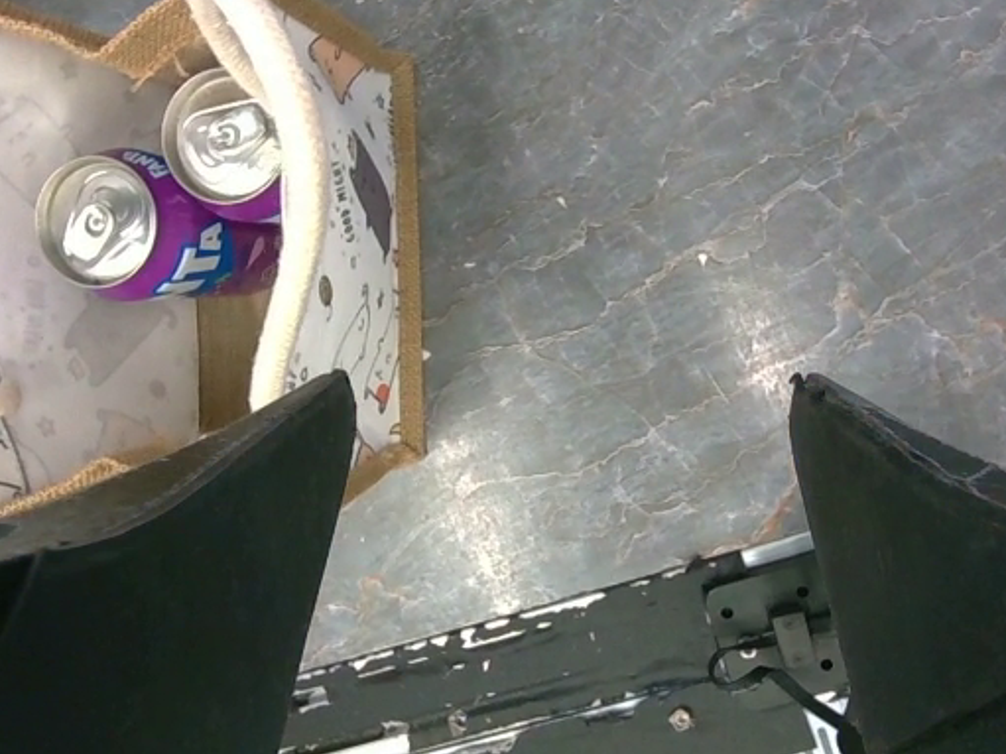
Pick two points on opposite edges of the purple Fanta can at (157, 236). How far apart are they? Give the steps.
Physical size ≈ 5.9 cm
Opposite edges: (157, 156), (157, 296)
Apparent size = 296 − 156 = 140 px
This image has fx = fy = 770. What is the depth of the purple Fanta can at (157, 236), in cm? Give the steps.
Distance = focal length × physical size ÷ apparent size = 770 × 5.9 ÷ 140 = 32.5 cm
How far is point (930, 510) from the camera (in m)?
0.09
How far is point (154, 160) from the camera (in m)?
0.32
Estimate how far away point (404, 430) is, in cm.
41.3
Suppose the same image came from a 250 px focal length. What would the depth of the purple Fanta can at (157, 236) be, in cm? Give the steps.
Distance = focal length × physical size ÷ apparent size = 250 × 5.9 ÷ 140 = 10.5 cm
